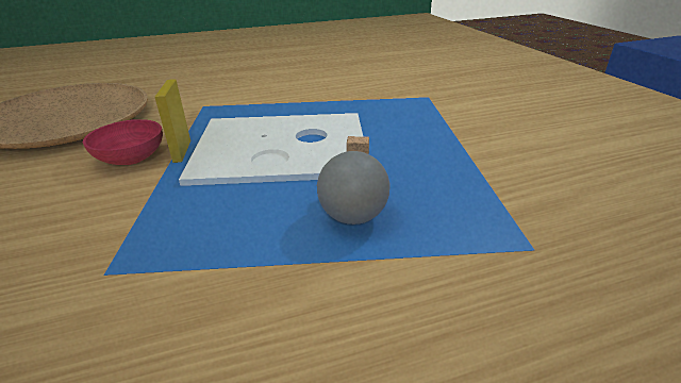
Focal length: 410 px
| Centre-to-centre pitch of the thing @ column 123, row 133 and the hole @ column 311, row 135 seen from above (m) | 0.22 |
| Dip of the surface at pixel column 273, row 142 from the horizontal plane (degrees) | 0 |
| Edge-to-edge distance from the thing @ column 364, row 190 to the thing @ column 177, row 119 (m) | 0.20 |
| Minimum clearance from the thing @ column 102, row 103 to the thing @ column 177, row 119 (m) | 0.09 |
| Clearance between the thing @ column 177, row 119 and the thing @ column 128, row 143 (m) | 0.01 |
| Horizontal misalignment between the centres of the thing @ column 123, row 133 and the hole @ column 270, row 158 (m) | 0.18 |
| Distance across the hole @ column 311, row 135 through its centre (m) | 0.04 |
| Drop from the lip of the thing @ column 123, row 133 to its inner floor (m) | 0.03 |
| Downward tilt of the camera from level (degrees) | 33 |
